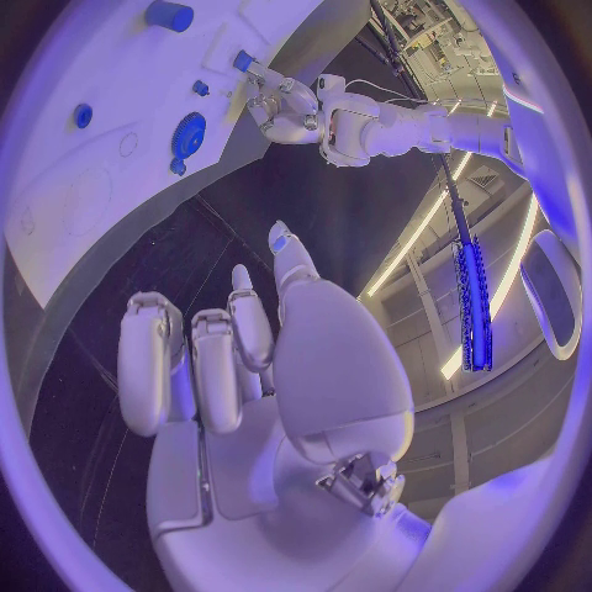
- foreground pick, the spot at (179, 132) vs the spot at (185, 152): The spot at (179, 132).
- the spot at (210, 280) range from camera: 83.5 cm.
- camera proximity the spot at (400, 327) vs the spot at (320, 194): The spot at (320, 194).
